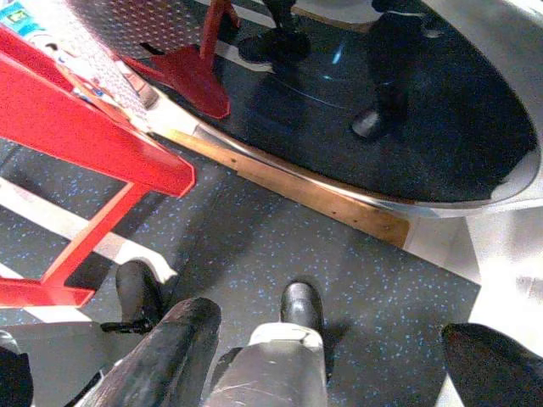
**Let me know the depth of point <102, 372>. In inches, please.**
About 13.0 in from the camera.

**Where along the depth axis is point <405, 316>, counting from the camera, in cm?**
Looks like 56.6 cm.

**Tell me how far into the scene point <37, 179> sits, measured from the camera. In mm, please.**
Point <37, 179> sits about 652 mm away.

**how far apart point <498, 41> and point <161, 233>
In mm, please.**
Straight line: 571 mm.

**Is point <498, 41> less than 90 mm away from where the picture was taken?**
No

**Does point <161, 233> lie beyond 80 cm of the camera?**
No

